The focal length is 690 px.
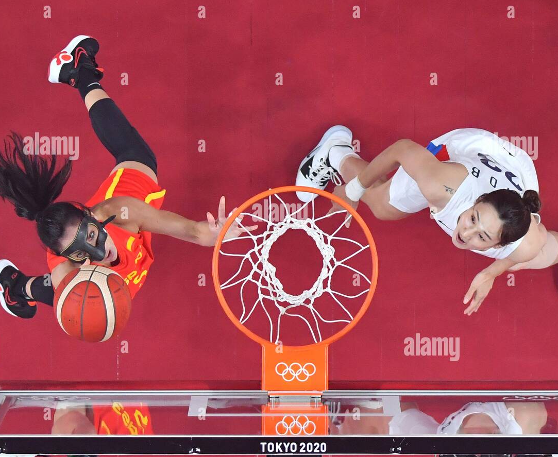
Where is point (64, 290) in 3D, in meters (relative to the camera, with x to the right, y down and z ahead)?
(-1.16, 0.34, 3.74)

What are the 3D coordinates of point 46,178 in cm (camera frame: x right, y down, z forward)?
(-145, -31, 434)

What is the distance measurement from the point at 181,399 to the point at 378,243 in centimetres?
187

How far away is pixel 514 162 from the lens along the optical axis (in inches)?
167

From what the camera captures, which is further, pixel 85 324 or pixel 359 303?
pixel 359 303

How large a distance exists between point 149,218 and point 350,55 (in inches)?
71.3

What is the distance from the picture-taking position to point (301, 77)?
485 centimetres

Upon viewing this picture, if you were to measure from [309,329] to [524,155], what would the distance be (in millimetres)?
1826

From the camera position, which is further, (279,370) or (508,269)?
(508,269)

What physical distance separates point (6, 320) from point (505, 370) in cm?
353

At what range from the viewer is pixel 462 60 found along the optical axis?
15.9 ft

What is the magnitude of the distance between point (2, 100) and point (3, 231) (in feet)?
2.98

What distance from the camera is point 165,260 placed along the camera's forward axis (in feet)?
16.1

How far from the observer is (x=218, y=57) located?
15.9 feet

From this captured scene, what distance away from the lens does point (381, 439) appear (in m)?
3.30

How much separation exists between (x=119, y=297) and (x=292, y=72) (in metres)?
2.06

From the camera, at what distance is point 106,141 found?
181 inches

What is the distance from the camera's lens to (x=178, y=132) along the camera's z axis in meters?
4.87

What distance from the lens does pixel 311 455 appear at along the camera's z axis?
3.48m

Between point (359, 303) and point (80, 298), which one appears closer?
point (80, 298)

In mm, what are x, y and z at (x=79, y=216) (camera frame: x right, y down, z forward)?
(-1132, -67, 3936)
